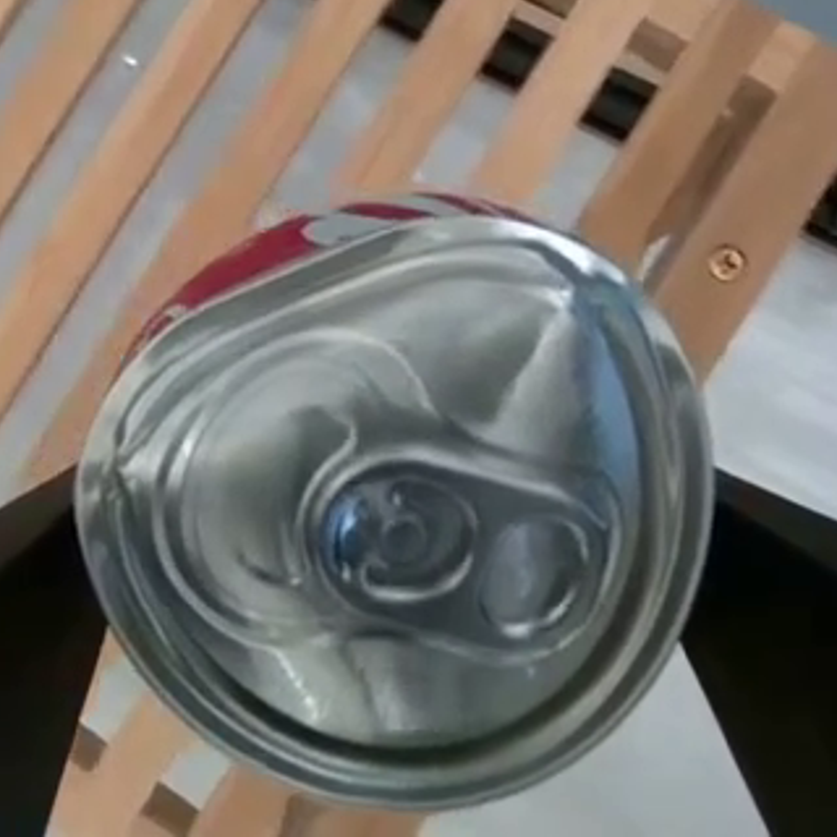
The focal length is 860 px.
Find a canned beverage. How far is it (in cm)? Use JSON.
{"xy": [393, 474], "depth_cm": 8.1}
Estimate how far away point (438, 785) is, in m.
0.083
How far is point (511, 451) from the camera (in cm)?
8.1
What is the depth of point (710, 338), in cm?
19.8
